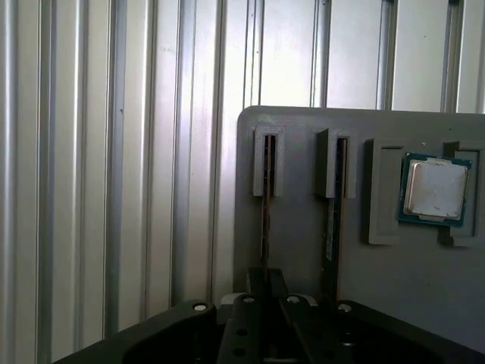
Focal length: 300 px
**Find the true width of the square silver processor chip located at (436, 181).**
About 3.2 cm.

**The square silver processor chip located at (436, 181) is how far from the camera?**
It's roughly 15.9 cm from the lens.

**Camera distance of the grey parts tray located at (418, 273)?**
About 17.4 cm from the camera.

